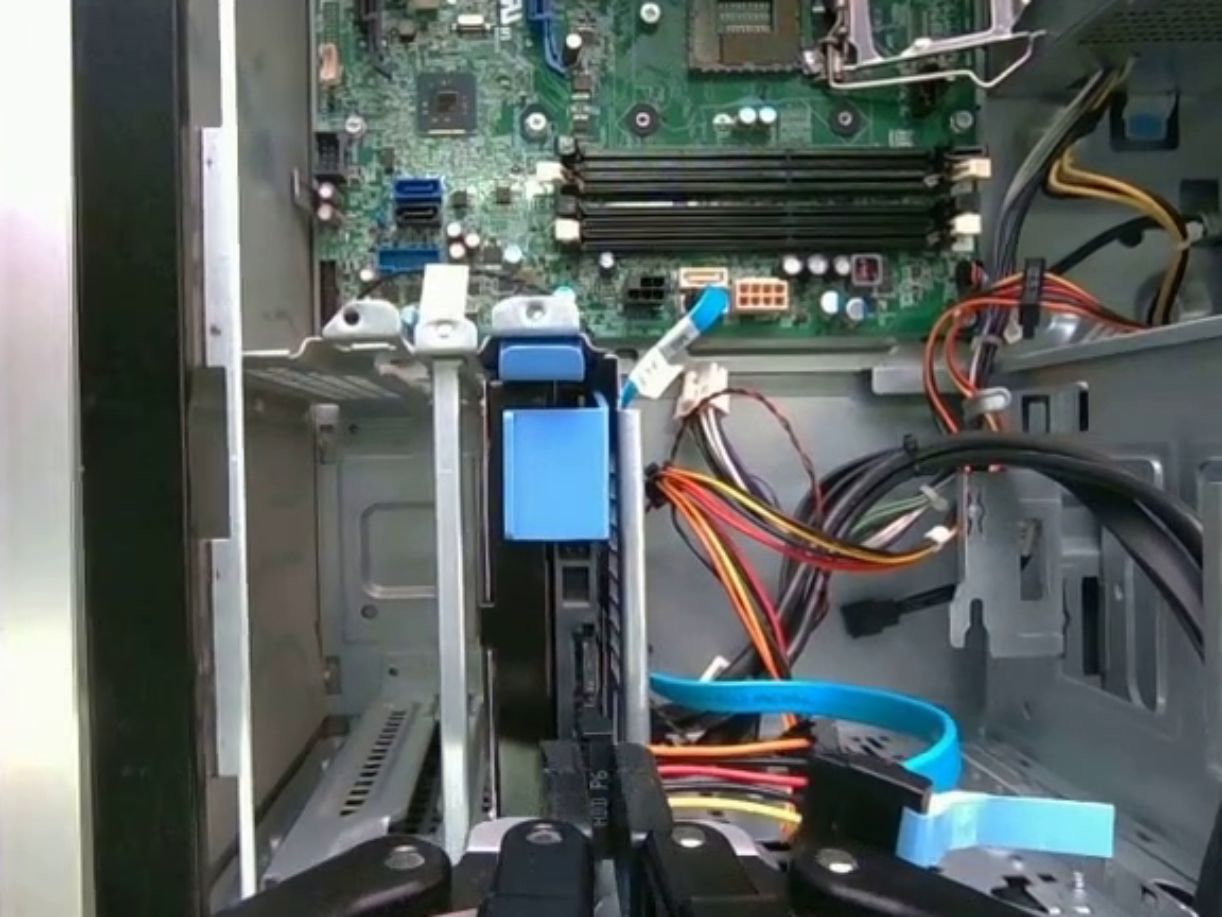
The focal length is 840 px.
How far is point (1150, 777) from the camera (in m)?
0.234
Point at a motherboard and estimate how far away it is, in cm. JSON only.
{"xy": [607, 119], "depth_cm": 30.8}
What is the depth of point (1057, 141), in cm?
29.4
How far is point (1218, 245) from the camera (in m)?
0.318
